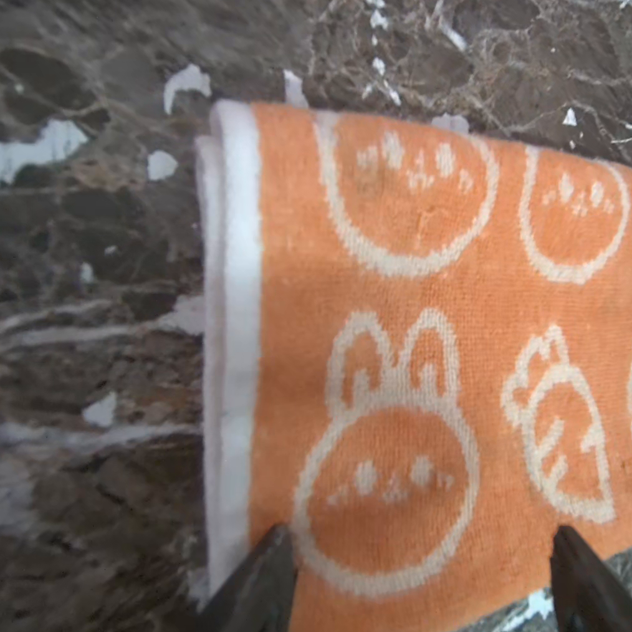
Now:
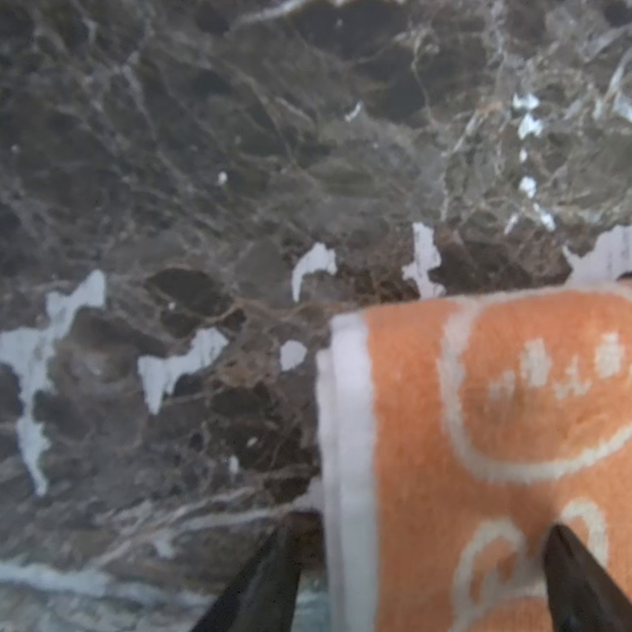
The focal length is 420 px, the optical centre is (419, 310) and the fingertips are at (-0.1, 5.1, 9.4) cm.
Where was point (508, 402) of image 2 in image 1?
[373, 175]
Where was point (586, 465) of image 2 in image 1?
[434, 270]
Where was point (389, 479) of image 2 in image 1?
[275, 221]
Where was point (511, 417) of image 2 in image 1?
[375, 190]
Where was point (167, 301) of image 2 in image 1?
[14, 82]
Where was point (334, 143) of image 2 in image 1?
out of view
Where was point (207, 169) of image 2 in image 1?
out of view
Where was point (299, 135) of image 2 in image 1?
out of view
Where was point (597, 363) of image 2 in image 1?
[437, 161]
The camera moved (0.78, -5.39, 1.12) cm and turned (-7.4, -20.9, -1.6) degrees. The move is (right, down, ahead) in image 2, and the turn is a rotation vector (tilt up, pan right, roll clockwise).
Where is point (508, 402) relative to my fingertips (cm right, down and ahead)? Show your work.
Match in image 1: (373, 175)
Lens distortion: small
With the camera's turn undone = (373, 175) rotated by (7.4, 20.9, 1.6) degrees = (536, 107)
Parallax in y = 107 - 402 = -295 px
Pixels from centre = 107 - 310 = -203 px
Depth = (focal length * move down - pixels from centre * move ahead) / parallax = (420 * (-5.39) - (-203) * 1.12) / (-295) = (-2263.8 - (-227.36)) / (-295) = -2036.44 / (-295) = 6.9 cm
Right of the camera = (x - centre x) * depth / focal length = (508 - 419) * 6.9 / 420 = 1.5 cm
Down from the camera = (y - centre y) * depth / focal length = (402 - 310) * 6.9 / 420 = 1.5 cm
From the fingertips = (right, down, depth) - fingertips = (1.5, 1.5, 6.9) - (-0.1, 5.1, 9.4) = (1.6, -3.6, -2.5) cm
If I closed now, would that point be between the fingertips? no
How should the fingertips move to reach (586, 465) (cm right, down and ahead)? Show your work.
Match in image 1: (434, 270)
Lens distortion: small
With the camera's turn undone = (434, 270) rotated by (7.4, 20.9, 1.6) degrees = (601, 210)
Parallax in y = 210 - 465 = -255 px
Pixels from centre = 210 - 310 = -100 px
Depth = (focal length * move down - pixels from centre * move ahead) / parallax = (420 * (-5.39) - (-100) * 1.12) / (-255) = (-2263.8 - (-112)) / (-255) = -2151.8 / (-255) = 8.4 cm
Right of the camera: about 3.4 cm
Down from the camera: about 2.9 cm
From the fingertips = (right, down, depth) - fingertips = (3.4, 2.9, 8.4) - (-0.1, 5.1, 9.4) = (3.5, -2.2, -1.0) cm
If I closed now, would that point be between the fingertips? no
